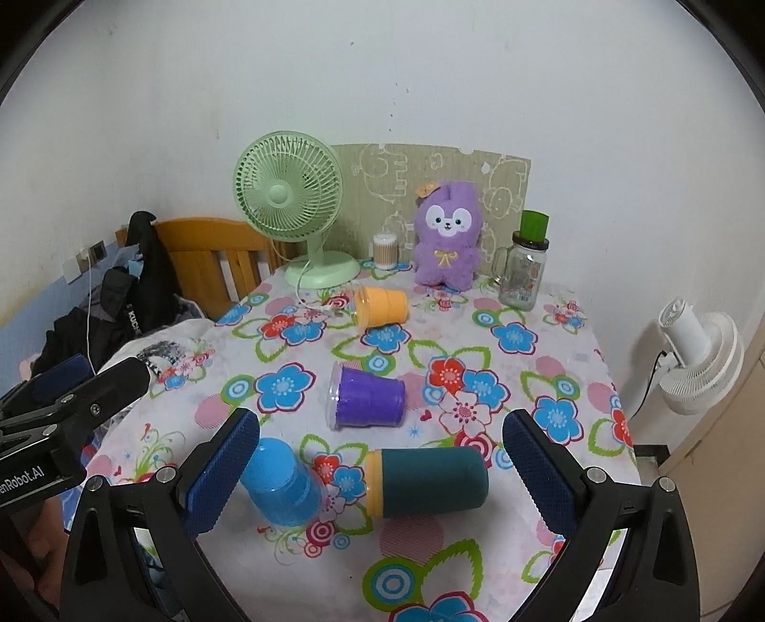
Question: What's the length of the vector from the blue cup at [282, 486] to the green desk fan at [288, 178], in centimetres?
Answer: Just about 45.5 cm.

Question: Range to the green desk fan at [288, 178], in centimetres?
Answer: It's 43.7 cm away.

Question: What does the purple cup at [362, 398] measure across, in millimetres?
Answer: It measures about 81 mm.

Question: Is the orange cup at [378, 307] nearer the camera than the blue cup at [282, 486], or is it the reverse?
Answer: Pretty sure it's the blue cup.

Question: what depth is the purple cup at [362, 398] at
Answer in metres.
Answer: Around 0.298 m.

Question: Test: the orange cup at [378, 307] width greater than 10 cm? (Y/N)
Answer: N.

